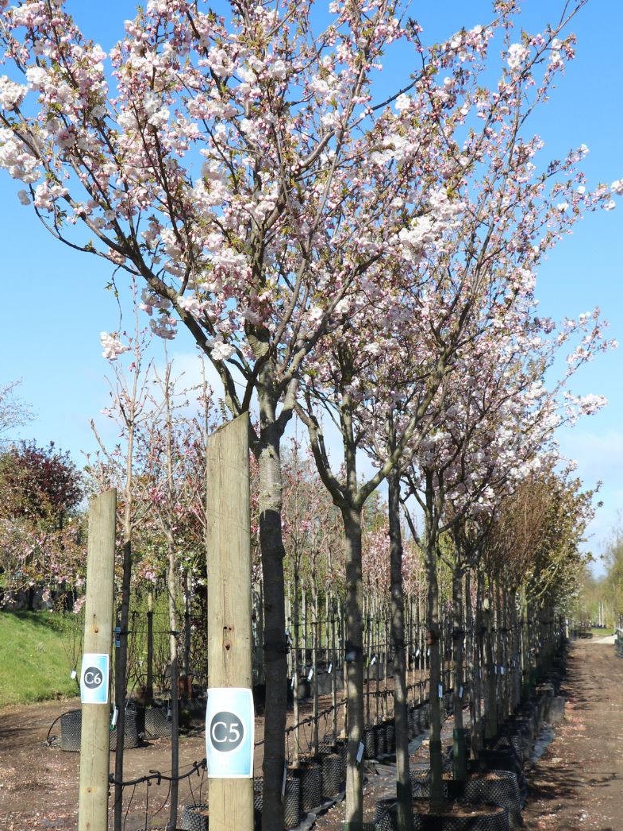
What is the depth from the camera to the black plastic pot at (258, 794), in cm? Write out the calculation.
Opposite edges: (258, 776), (258, 811)
Real size across the line of sight ≈ 35.7 cm
Size in pixels = 811 - 776 = 35 px
Focal length ≈ 920 px
Distance = focal length * real size / size in pixels = 920 * 35.7 / 35 = 938.4 cm
